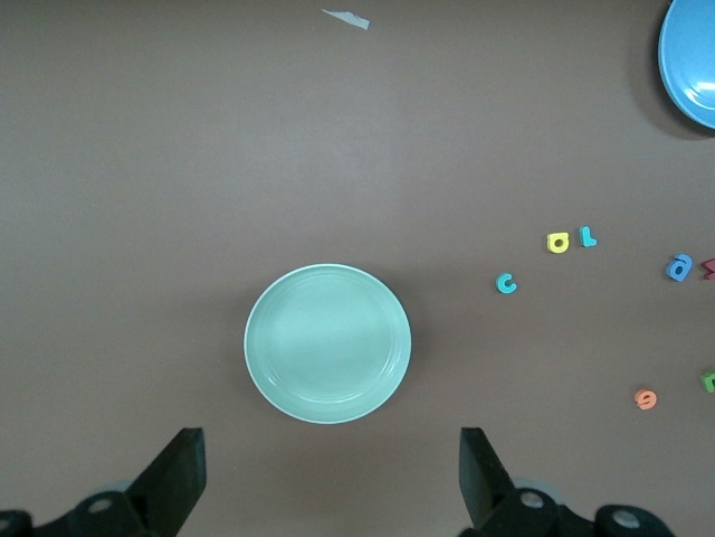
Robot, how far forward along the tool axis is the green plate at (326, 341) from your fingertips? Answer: The approach-axis offset between the TCP and the green plate at (326, 341) is 368 millimeters.
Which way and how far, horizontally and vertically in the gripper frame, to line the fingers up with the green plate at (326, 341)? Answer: The in-plane displacement from the gripper axis to the green plate at (326, 341) amounts to 33 millimeters to the left and 55 millimeters down.
